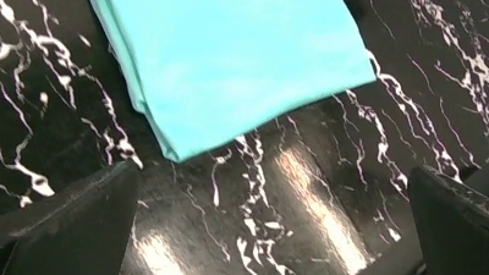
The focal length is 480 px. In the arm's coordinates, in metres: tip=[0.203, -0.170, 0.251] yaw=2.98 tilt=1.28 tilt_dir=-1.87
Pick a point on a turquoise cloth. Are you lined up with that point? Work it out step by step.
Turquoise cloth: at (226, 21)
Where the gripper would land if it went straight down: (146, 253)
Error right in the picture ~ 0.042 m
Error up in the picture ~ 0.195 m
Picture right, in the arm's axes = (cos(yaw), sin(yaw)) = (cos(2.98), sin(2.98)) = (-0.987, 0.161)
Picture up, in the arm's axes = (-sin(yaw), cos(yaw)) = (-0.161, -0.987)
Move = error right * picture right + error up * picture up = 0.042 * (-0.987, 0.161) + 0.195 * (-0.161, -0.987) = (-0.073, -0.186) m
Target = tip + move = (0.203, -0.170) + (-0.073, -0.186) = (0.130, -0.356) m
Length of the move = sqrt((-0.073)**2 + (-0.186)**2) = 0.200 m
Lined up (within 0.02 m)? 0.200 >= 0.02, so no
